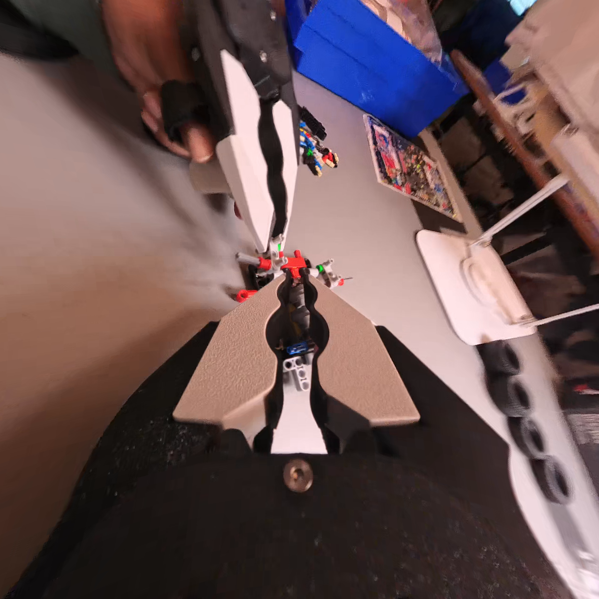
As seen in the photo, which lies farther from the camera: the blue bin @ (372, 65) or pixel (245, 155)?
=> The blue bin @ (372, 65).
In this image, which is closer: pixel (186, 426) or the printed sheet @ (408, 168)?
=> Pixel (186, 426).
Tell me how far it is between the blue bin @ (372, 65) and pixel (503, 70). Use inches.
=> 85.8 inches.
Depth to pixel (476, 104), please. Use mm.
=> 1687 millimetres.
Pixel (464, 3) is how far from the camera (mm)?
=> 3040 millimetres.
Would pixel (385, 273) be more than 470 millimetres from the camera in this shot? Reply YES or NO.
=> NO.
